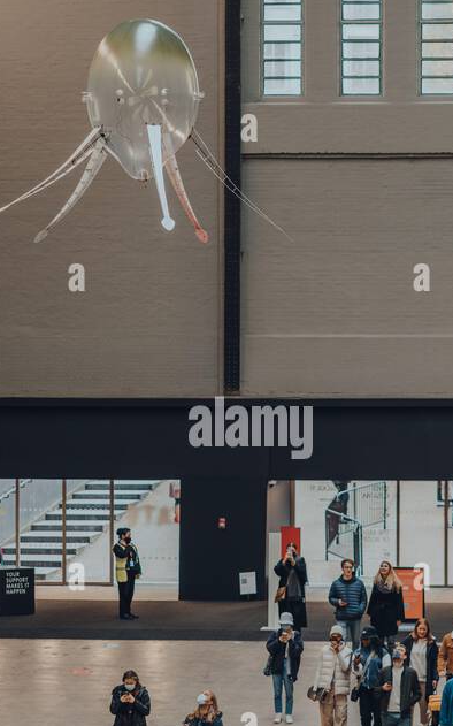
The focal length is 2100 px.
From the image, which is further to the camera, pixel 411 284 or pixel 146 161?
pixel 411 284

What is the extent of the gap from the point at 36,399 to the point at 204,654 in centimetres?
673

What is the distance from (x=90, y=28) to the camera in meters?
36.0

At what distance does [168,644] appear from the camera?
31.9 meters

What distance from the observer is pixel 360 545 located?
3710 centimetres

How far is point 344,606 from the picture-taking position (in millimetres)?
28590

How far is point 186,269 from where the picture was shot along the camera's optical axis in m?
36.1

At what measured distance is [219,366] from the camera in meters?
36.1

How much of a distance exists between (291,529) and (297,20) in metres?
8.70

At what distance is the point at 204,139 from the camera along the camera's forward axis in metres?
35.8

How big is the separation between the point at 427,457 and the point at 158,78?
13764 mm

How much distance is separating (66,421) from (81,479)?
1.14 m

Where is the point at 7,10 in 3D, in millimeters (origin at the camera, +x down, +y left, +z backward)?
(-5993, 3736, -36226)

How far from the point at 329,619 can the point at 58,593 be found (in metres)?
5.97

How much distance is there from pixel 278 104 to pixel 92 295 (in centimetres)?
455

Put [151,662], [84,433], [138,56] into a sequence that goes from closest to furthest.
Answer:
[138,56] < [151,662] < [84,433]

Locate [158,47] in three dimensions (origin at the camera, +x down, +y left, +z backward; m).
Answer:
(-3.47, 0.75, -23.40)

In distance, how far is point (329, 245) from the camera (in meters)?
35.9

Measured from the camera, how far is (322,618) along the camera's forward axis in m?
34.3

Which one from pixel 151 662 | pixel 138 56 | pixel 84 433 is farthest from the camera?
pixel 84 433

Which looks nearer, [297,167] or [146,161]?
[146,161]

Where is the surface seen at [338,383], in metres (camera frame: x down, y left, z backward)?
(0.36, -1.93, -36.05)

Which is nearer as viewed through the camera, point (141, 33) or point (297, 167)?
point (141, 33)
